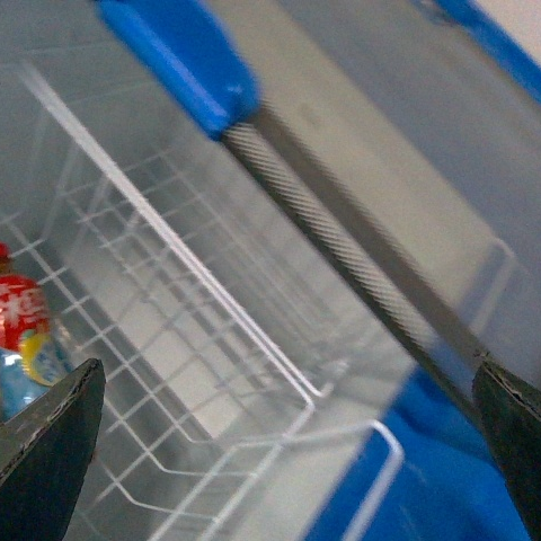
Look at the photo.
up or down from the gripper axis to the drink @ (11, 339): Down
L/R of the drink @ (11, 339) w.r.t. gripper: Left
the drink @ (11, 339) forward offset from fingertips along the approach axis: 21.3 centimeters
